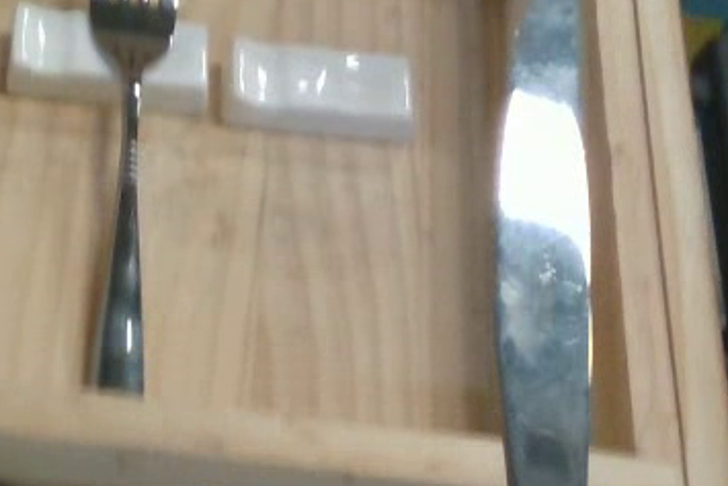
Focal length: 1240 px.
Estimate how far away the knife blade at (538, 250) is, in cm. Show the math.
Real size ~ 1.3 cm
Opposite edges: (497, 250), (589, 250)
Apparent size = 589 - 497 = 92 px
Depth = focal length * real size / apparent size = 1240 * 1.3 / 92 = 17.5 cm
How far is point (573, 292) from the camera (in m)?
0.182
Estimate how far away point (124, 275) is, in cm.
44.1
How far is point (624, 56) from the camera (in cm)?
42.9
